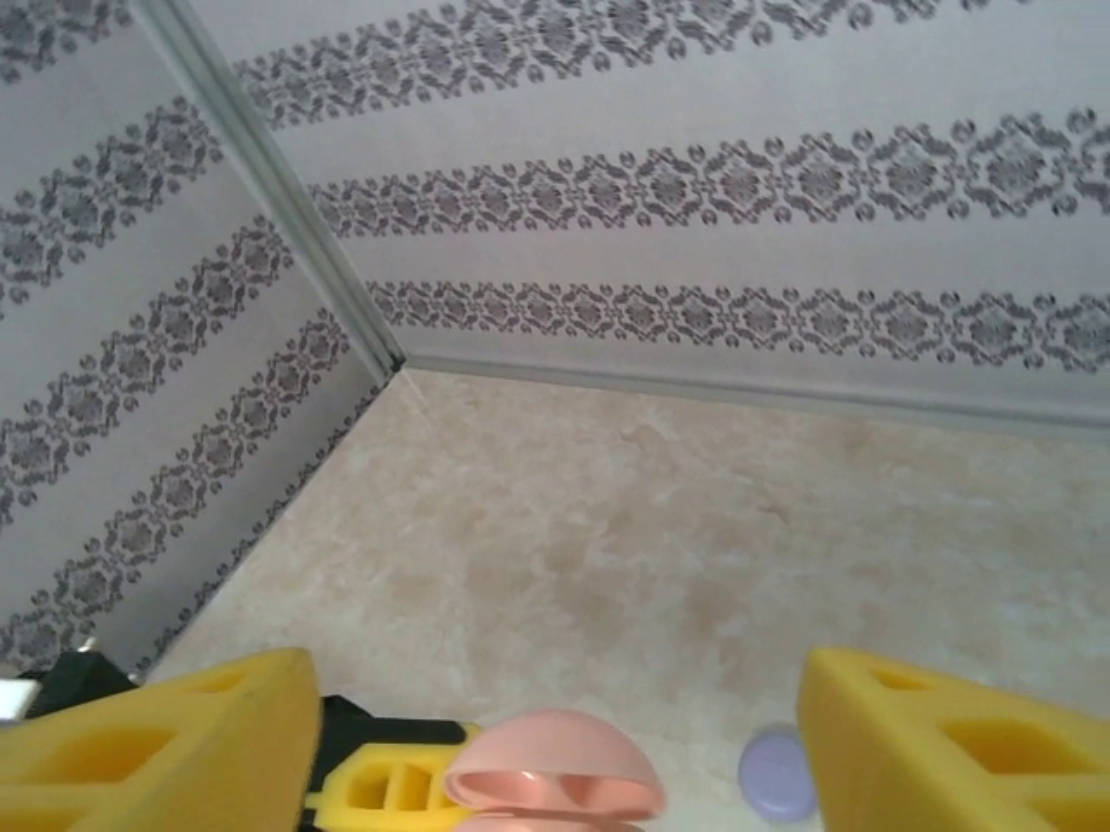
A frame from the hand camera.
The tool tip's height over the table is 0.382 meters.
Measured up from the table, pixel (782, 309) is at 0.083 meters.
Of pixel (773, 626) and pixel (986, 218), pixel (773, 626) is lower.
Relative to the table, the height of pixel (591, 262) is 0.133 meters.
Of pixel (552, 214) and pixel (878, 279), pixel (878, 279) is lower.
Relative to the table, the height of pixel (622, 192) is 0.203 meters.
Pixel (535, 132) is 0.264 meters above the table.
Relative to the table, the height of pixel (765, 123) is 0.250 meters.
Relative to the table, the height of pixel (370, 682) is 0.000 meters.
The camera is 0.467 meters above the table.
